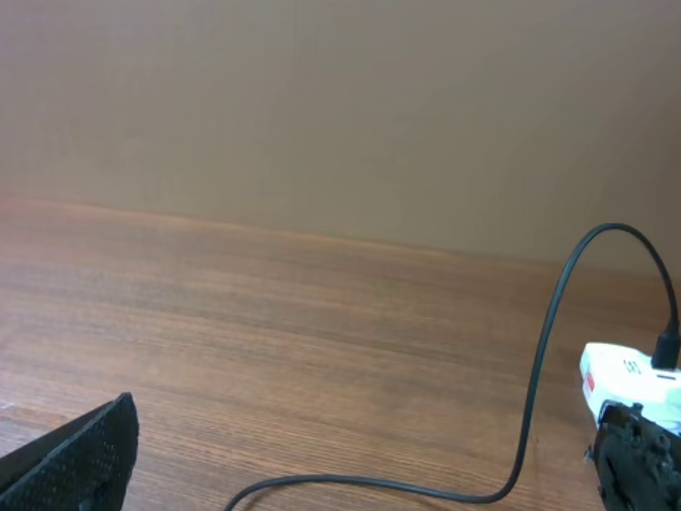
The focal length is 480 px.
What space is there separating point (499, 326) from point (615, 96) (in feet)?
0.95

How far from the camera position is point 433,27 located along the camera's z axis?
1.695 ft

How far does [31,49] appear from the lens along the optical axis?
0.64 m

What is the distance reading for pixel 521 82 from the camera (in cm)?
51.9

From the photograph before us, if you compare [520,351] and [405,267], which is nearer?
[520,351]

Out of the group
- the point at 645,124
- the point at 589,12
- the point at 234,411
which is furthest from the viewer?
the point at 645,124

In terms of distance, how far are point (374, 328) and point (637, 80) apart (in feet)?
1.28

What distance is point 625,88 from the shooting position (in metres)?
0.50

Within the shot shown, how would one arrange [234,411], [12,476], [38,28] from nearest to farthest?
[12,476]
[234,411]
[38,28]

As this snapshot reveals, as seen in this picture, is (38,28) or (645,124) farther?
(38,28)

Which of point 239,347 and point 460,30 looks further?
point 460,30

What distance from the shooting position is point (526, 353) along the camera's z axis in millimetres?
425

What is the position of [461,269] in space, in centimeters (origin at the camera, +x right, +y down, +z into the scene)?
(14.8, 1.7, 57.2)

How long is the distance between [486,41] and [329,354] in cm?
37.5

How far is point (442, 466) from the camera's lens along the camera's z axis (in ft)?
1.02

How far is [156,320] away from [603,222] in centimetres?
51.7

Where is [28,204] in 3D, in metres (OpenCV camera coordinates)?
(-0.455, -0.074, 0.720)

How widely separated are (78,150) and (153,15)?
0.23 meters

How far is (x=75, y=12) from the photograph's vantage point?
1.991 feet

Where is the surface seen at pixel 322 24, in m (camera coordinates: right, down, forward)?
(-0.020, -0.265, 0.544)

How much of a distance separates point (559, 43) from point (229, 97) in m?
0.39

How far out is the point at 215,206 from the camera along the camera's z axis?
68.0cm

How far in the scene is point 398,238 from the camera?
2.085ft
